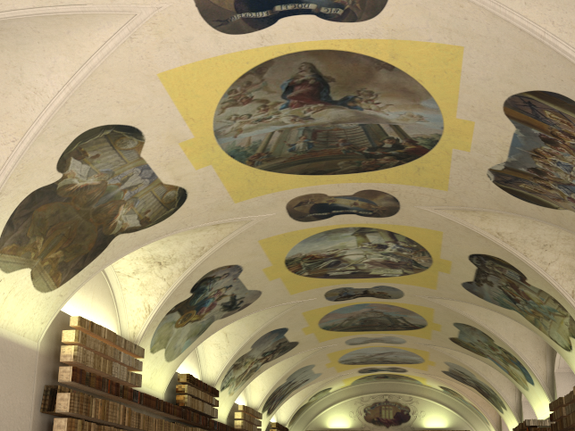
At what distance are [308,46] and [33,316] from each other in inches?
277

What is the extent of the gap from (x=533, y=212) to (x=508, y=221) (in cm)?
179

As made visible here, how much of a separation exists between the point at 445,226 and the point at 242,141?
19.3 feet

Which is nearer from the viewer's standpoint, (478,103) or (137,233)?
(478,103)

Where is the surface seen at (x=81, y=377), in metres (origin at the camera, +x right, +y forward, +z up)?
(-3.95, 14.97, -3.10)

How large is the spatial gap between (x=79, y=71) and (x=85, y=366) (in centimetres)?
694

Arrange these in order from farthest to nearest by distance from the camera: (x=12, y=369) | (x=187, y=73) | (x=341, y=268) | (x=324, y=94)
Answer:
1. (x=341, y=268)
2. (x=12, y=369)
3. (x=324, y=94)
4. (x=187, y=73)

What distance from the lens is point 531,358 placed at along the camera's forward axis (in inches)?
976

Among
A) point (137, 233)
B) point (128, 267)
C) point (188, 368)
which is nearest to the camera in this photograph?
point (137, 233)

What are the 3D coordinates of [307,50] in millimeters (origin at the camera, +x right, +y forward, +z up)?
(279, 11220, 2323)

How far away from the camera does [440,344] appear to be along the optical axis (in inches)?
1198

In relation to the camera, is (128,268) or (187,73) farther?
(128,268)

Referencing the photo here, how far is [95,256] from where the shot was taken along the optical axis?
14.9 meters

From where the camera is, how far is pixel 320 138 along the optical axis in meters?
14.0

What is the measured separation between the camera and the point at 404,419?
1652 inches

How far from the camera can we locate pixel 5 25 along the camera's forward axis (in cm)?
944

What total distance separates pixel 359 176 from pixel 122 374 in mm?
6763

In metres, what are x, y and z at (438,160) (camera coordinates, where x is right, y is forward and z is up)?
(2.69, 14.27, 0.98)

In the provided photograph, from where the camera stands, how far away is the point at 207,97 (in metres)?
12.1

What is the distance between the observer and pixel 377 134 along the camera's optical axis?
13.7 metres

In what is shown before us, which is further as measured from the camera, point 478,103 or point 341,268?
point 341,268

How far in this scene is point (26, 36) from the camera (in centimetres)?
985

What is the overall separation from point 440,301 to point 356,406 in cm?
2000
